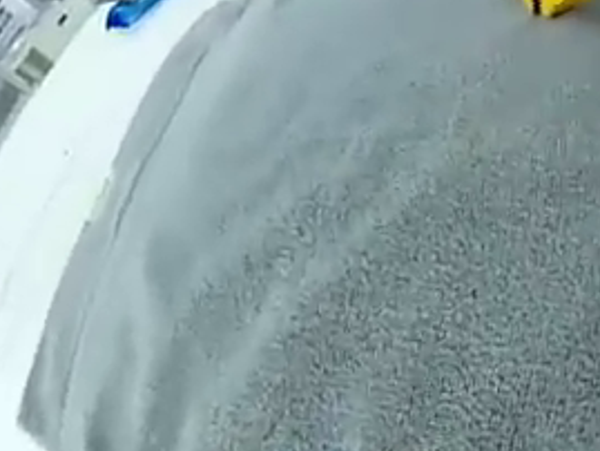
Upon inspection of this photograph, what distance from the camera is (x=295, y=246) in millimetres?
178

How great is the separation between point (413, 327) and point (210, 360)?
0.09 m

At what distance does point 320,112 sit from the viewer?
21.0 centimetres

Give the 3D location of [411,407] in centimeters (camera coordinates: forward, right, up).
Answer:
(12.1, 3.0, -5.0)

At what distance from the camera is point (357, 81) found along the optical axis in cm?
20.6

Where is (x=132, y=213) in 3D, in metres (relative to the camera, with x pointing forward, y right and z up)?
(0.276, -0.103, 0.010)

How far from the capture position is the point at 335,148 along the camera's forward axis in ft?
0.63

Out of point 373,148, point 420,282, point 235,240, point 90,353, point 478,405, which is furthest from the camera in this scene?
point 90,353

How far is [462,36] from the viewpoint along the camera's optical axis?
185mm

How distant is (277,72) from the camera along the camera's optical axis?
0.828 feet

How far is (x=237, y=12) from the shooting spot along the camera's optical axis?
0.35 m

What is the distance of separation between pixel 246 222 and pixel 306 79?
8.0 centimetres

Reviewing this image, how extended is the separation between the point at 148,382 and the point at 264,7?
0.847 feet

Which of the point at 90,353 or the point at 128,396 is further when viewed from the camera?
the point at 90,353

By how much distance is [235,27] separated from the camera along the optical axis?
330 millimetres

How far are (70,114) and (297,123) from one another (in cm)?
43.4

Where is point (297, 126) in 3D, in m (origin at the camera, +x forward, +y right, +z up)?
(0.215, -0.002, 0.045)

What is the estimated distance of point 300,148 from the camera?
0.675ft

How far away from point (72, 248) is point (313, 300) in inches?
9.28

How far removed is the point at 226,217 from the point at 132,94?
24.5cm

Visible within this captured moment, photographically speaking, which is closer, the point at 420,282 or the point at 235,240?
the point at 420,282

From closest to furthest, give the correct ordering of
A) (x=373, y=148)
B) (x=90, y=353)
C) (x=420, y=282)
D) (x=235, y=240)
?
(x=420, y=282) < (x=373, y=148) < (x=235, y=240) < (x=90, y=353)

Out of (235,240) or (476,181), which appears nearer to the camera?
(476,181)
